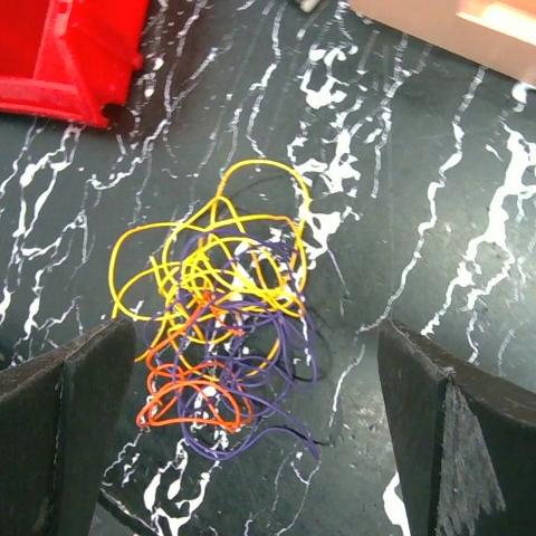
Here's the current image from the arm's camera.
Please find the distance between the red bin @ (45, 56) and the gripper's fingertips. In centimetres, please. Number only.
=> 37
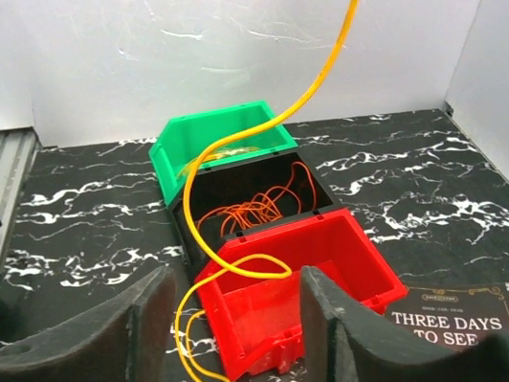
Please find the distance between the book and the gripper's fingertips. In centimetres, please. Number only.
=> 38
